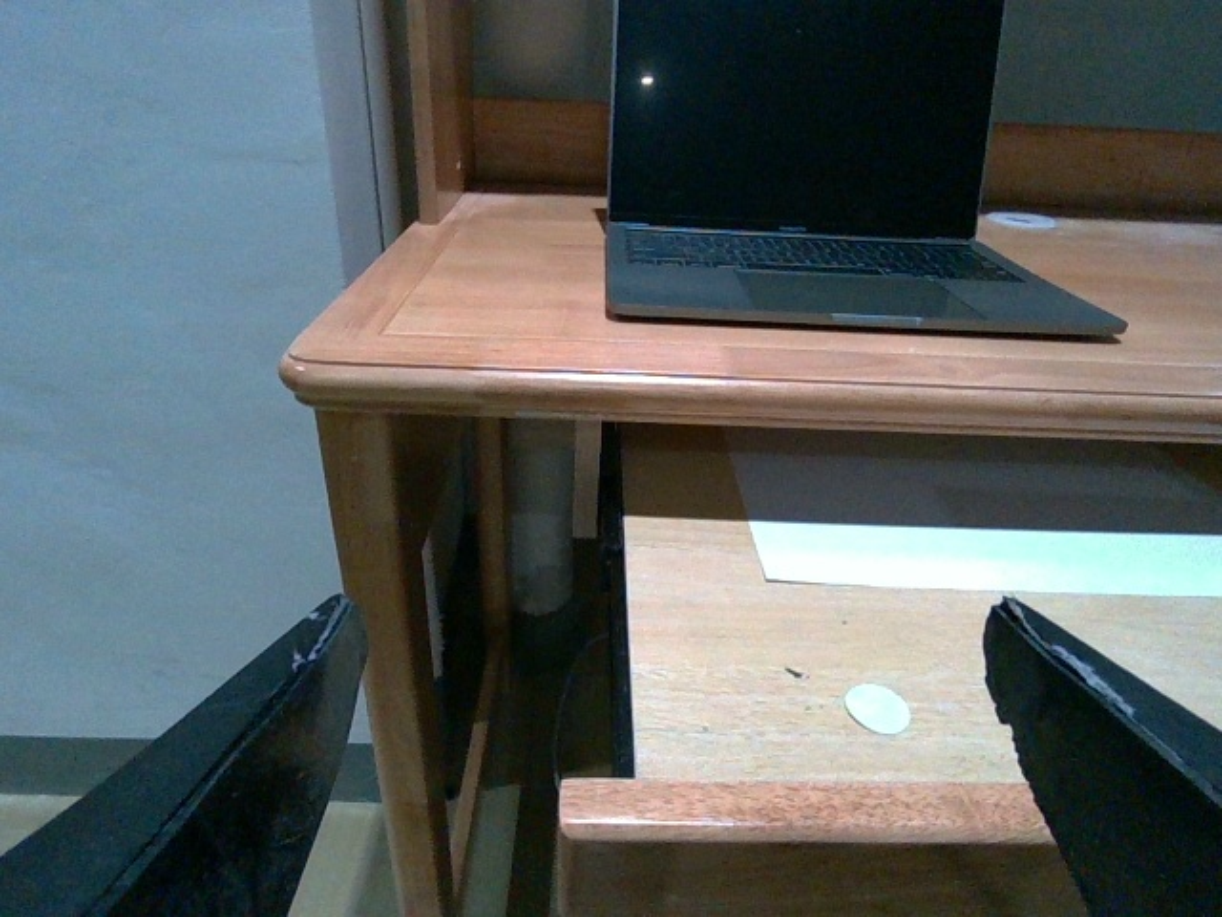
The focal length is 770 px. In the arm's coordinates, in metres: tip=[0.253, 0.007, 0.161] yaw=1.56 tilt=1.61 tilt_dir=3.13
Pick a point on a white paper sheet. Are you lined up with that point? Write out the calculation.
White paper sheet: at (936, 543)
Going straight down, the gripper lands: below the picture
Offset right in the picture ~ 0.164 m
Offset up in the picture ~ 0.244 m
Picture right, in the arm's axes = (cos(yaw), sin(yaw)) = (cos(1.56), sin(1.56)) = (0.011, 1.000)
Picture up, in the arm's axes = (-sin(yaw), cos(yaw)) = (-1.000, 0.011)
Move = offset right * picture right + offset up * picture up = 0.164 * (0.011, 1.000) + 0.244 * (-1.000, 0.011) = (-0.242, 0.167) m
Goal = tip + move = (0.253, 0.007) + (-0.242, 0.167) = (0.011, 0.174) m
Distance to move = sqrt((-0.242)**2 + 0.167**2) = 0.294 m
Lined up (within 0.02 m)? 0.294 >= 0.02, so no
